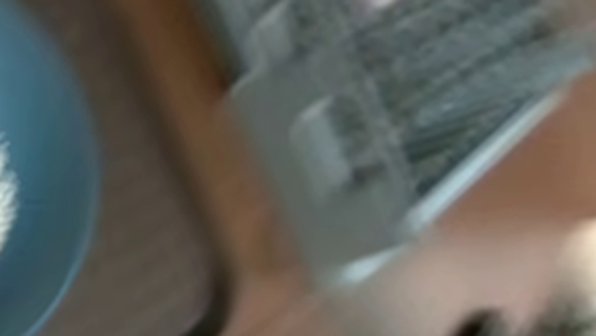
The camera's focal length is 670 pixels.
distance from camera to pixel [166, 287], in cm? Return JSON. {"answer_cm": 41.2}
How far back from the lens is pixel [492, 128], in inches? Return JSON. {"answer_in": 28.0}
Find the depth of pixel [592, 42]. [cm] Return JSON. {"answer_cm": 84.7}
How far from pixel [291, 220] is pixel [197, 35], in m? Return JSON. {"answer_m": 0.154}
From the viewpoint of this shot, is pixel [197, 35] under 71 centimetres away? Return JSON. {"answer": true}
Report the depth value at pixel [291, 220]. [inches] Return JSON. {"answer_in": 19.9}
